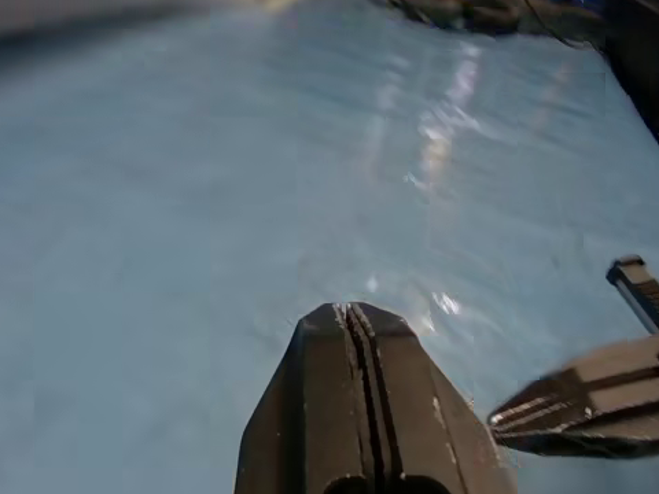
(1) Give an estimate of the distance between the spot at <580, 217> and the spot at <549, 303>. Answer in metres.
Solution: Around 0.136 metres, point to point.
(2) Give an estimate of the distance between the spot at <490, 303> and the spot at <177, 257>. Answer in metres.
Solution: Around 0.169 metres, point to point.
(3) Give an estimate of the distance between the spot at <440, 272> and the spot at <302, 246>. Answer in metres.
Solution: Around 0.079 metres, point to point.
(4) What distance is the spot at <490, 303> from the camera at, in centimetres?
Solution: I'd say 29.6 centimetres.
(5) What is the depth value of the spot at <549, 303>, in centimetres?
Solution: Somewhere near 30.8 centimetres.
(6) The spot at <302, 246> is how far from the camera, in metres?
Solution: 0.309 metres or so.
